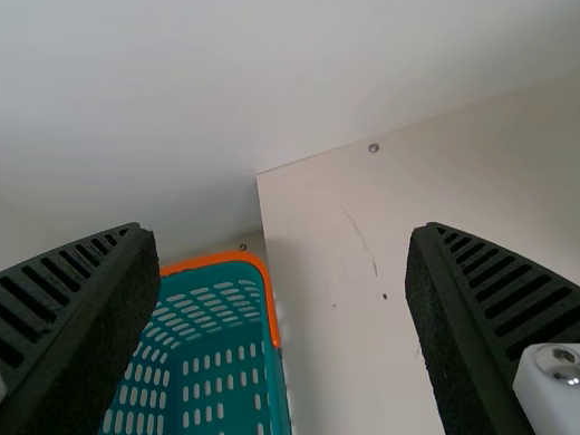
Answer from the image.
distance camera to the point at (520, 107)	544 mm
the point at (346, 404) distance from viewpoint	445 mm
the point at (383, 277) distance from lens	495 mm
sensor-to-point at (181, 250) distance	763 mm
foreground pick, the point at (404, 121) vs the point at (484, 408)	the point at (484, 408)
